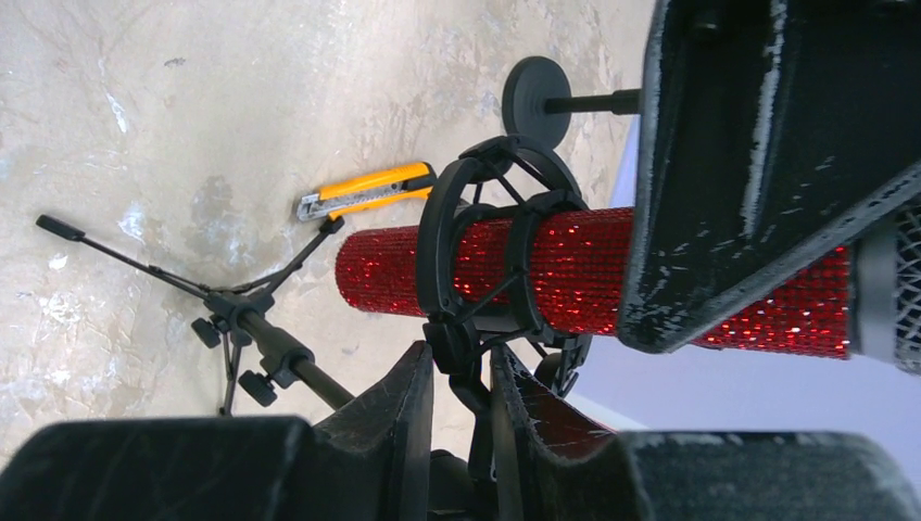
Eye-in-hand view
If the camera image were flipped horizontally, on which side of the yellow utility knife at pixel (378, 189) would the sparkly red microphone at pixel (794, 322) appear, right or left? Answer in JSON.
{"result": "left"}
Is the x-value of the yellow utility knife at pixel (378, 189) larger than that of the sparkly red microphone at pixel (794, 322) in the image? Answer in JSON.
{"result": "no"}
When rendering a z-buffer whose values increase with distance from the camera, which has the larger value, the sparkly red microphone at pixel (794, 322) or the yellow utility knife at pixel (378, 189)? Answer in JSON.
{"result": "the yellow utility knife"}
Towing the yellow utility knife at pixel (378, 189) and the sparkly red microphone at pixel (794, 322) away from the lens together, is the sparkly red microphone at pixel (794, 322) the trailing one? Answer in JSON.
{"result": "yes"}
